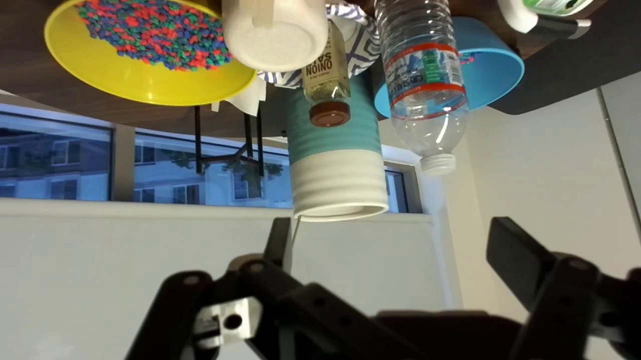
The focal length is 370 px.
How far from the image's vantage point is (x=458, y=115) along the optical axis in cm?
29.2

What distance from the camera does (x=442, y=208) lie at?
1.447 meters

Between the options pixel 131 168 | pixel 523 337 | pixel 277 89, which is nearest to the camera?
pixel 523 337

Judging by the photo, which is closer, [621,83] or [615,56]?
[615,56]

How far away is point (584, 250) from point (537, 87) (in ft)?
1.921

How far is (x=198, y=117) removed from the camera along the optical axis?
54.7cm

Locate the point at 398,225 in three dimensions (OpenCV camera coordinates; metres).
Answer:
(0.281, 0.160, 1.370)

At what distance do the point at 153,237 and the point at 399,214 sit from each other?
0.862 metres

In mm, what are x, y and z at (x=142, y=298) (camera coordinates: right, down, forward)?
(-409, 263, 835)

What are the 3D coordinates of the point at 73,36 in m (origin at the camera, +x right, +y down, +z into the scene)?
(-0.219, -0.128, 0.323)

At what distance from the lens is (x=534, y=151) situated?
141.4 cm

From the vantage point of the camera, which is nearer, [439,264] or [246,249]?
[246,249]

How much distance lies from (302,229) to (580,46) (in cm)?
95.2

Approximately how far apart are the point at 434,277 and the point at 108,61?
131.6 cm

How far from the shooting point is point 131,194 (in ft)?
3.016

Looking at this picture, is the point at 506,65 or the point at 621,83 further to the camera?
the point at 621,83

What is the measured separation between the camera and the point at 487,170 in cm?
152.4

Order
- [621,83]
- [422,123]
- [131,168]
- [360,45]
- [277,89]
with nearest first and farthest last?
1. [422,123]
2. [360,45]
3. [277,89]
4. [131,168]
5. [621,83]

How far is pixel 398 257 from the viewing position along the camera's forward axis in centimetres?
132.5

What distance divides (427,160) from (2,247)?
32.86 inches

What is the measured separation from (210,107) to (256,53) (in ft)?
1.008

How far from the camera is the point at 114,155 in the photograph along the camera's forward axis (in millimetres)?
928

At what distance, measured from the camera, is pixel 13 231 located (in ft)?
2.396
